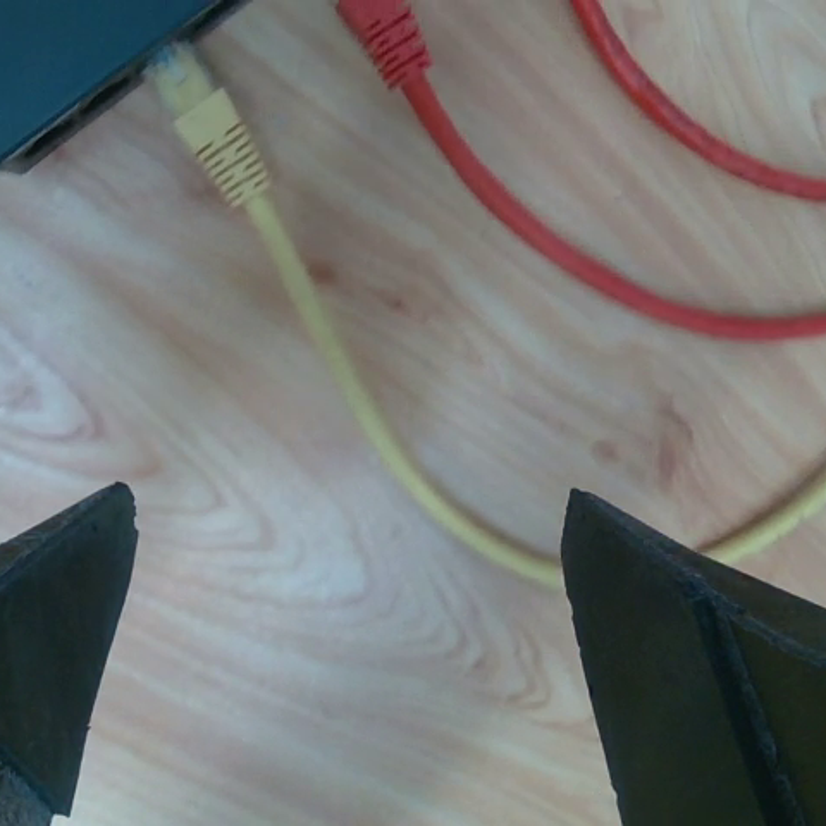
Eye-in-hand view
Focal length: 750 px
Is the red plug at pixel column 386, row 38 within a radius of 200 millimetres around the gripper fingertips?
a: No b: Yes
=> b
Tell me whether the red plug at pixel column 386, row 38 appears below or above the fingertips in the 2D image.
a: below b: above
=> b
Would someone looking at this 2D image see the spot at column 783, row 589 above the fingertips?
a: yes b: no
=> b
